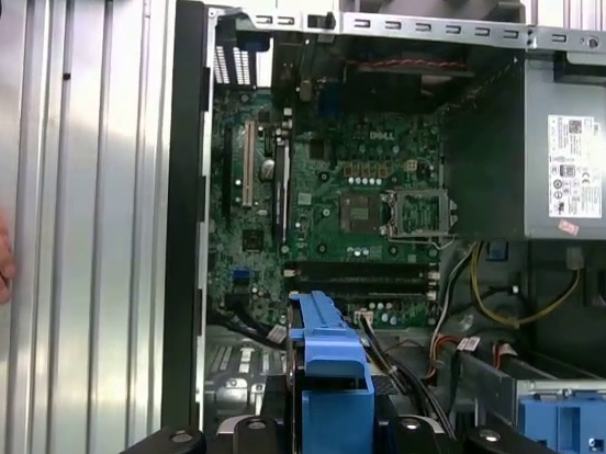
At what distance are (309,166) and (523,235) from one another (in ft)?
0.71

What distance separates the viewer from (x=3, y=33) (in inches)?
17.79

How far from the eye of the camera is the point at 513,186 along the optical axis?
1.122 feet

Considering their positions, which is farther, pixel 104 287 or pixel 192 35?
pixel 104 287

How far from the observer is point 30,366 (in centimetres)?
44.0

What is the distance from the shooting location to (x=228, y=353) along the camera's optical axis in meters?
0.40

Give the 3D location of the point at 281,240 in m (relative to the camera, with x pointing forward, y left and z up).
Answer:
(0.449, 0.022, -0.014)

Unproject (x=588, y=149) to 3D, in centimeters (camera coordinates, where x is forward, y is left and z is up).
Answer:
(33.2, -21.8, 5.9)

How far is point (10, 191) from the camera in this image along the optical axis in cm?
44.6

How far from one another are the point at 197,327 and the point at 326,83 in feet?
0.83

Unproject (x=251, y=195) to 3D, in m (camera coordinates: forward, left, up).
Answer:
(0.435, 0.051, 0.031)

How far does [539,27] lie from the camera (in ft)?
1.05

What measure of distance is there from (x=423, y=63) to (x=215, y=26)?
15.0cm

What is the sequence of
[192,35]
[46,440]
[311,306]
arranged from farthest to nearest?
[46,440], [192,35], [311,306]

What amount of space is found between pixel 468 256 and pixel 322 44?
0.27 meters

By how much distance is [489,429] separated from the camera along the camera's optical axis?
111mm

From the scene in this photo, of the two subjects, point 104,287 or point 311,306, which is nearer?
point 311,306

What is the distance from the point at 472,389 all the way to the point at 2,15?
59.7 centimetres

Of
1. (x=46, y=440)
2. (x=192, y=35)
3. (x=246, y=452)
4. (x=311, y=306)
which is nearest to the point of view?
(x=246, y=452)

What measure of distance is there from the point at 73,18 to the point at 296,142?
0.910 ft

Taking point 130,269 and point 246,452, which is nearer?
point 246,452

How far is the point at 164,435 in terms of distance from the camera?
10.6cm

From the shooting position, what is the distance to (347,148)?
1.510ft
